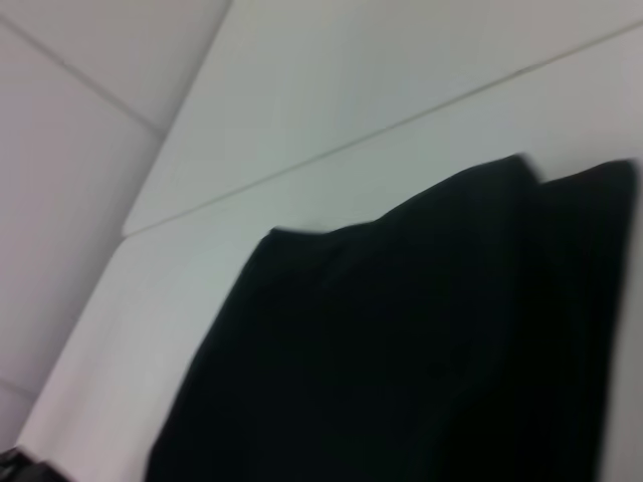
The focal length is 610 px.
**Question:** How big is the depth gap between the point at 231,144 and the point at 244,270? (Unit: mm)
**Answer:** The depth of the point at 231,144 exceeds that of the point at 244,270 by 200 millimeters.

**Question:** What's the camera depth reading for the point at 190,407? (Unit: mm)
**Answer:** From where the picture was taken, the point at 190,407 is about 428 millimeters away.

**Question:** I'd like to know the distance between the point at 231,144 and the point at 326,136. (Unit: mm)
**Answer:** Taking depth into account, the point at 231,144 and the point at 326,136 are 187 millimeters apart.

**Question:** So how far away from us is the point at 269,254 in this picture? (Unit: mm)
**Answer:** Relative to the camera, the point at 269,254 sits at a depth of 458 millimeters.

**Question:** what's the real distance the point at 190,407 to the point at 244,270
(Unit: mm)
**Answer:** The point at 244,270 lies at a distance from the point at 190,407 of about 108 millimeters.

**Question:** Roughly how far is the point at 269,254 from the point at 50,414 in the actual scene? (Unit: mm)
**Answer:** The estimated distance from the point at 50,414 to the point at 269,254 is 363 millimeters.

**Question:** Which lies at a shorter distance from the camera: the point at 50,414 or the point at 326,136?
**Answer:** Comparing how far the point at 50,414 and the point at 326,136 are from the camera, the nearer is the point at 326,136.

